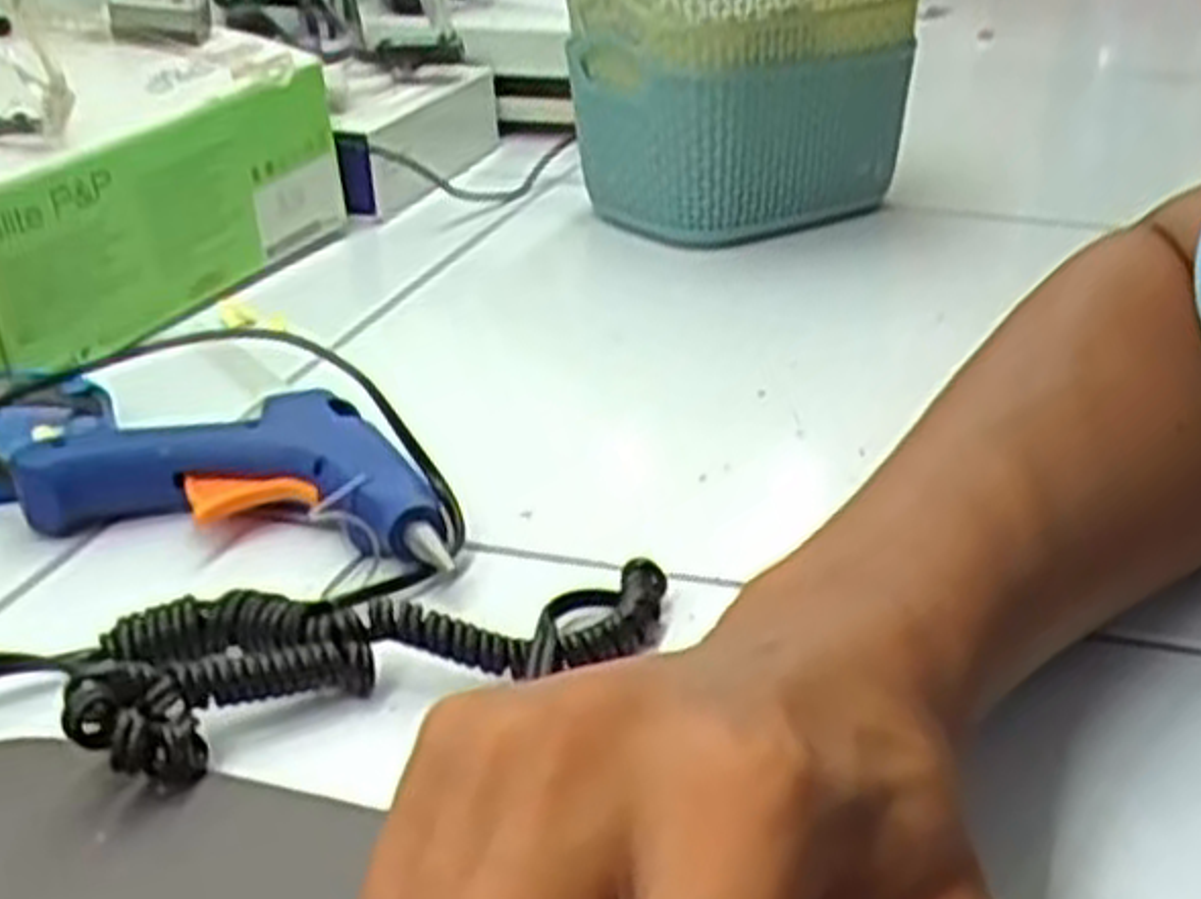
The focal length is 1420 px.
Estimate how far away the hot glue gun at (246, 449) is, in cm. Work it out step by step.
Endpoints: (8, 460), (440, 496)
Real span ~ 13.6 cm
Apparent span = sqrt((440 - 8)**2 + (496 - 460)**2) = 433 px
Distance from the camera = focal length * real span / apparent span = 1420 * 13.6 / 433 = 44.6 cm
